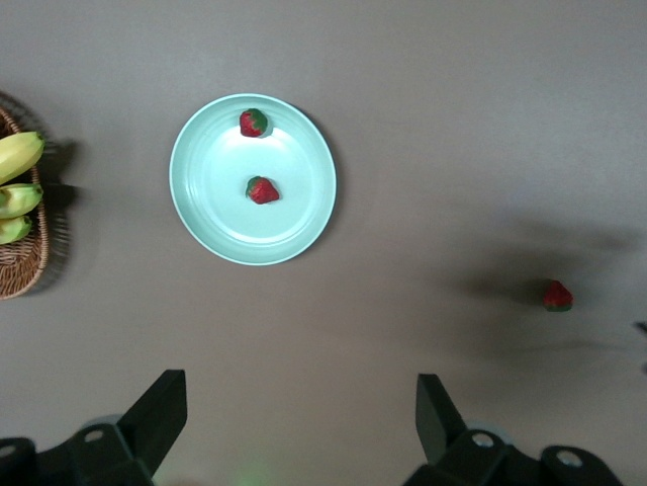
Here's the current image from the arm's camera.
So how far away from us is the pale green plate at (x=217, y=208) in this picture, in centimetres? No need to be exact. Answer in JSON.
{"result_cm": 49}

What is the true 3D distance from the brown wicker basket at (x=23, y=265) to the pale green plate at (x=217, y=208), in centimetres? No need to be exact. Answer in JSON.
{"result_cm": 29}

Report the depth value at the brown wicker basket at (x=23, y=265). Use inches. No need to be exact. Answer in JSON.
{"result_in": 21}

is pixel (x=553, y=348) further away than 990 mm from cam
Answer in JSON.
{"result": false}

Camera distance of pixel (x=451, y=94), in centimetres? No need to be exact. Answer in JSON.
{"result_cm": 43}

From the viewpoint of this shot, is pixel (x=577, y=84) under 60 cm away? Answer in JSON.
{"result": true}

